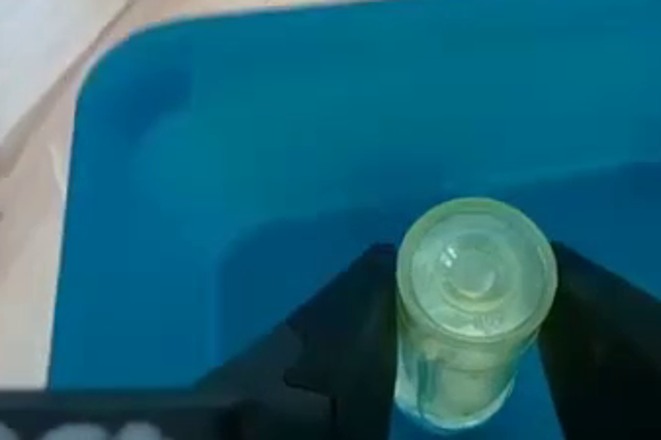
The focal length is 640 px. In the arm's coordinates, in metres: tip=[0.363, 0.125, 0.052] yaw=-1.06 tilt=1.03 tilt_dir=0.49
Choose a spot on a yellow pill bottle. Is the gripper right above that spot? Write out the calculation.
Yellow pill bottle: at (468, 306)
Going straight down, the gripper lands at: (474, 273)
Offset right in the picture ≈ -0.003 m
Offset up in the picture ≈ -0.014 m
Picture right, in the arm's axes = (cos(yaw), sin(yaw)) = (cos(-1.06), sin(-1.06)) = (0.489, -0.872)
Picture up, in the arm's axes = (-sin(yaw), cos(yaw)) = (0.872, 0.489)
Move = offset right · picture right + offset up · picture up = -0.003 · (0.489, -0.872) + (-0.014) · (0.872, 0.489) = (-0.014, -0.004) m
Target = tip + move = (0.363, 0.125) + (-0.014, -0.004) = (0.349, 0.121) m
Distance to move = √((-0.014)² + (-0.004)²) = 0.015 m
Lined up (within 0.02 m)? 0.015 < 0.02, so yes
